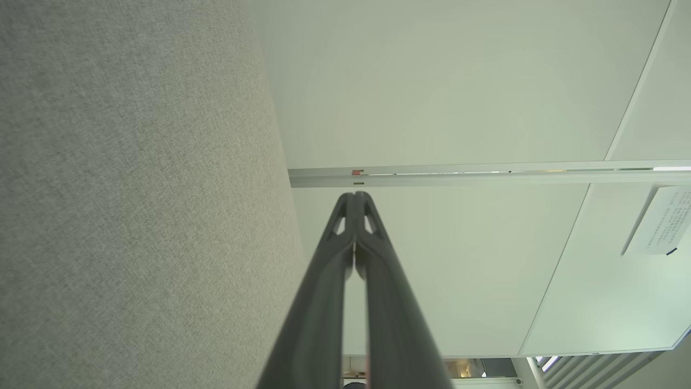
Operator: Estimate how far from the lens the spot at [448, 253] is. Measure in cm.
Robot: 95.9
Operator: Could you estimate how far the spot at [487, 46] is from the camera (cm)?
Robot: 63.1
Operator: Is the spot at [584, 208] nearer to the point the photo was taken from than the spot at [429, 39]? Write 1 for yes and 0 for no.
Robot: 0
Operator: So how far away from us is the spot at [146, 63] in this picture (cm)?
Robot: 17.7
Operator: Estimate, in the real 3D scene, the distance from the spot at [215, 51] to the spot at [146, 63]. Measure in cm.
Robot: 9.5
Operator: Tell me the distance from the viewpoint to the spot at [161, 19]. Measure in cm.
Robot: 19.1
